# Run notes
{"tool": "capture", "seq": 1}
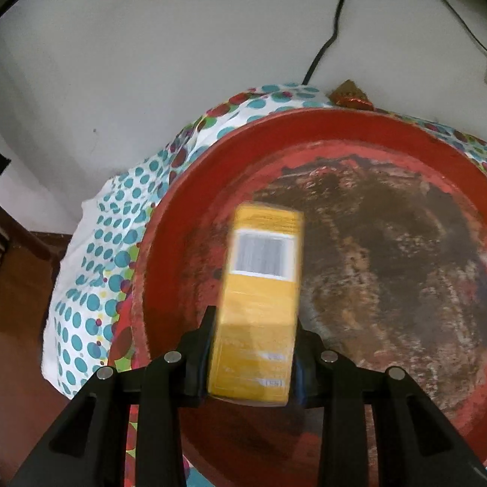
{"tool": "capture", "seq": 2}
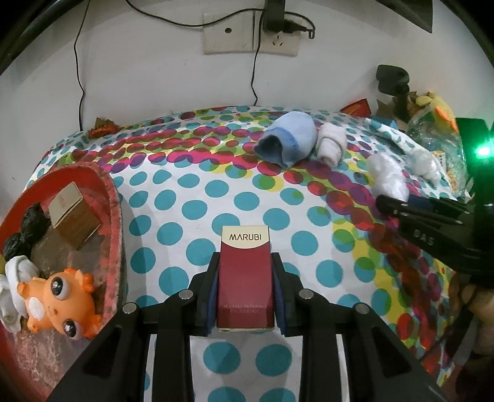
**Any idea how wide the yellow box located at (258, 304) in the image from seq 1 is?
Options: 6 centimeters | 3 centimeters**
3 centimeters

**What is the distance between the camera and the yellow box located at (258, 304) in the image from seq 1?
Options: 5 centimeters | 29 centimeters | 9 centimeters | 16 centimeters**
9 centimeters

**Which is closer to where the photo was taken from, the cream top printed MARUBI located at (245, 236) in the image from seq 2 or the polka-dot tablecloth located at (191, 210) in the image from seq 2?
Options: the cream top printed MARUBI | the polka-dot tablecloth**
the cream top printed MARUBI

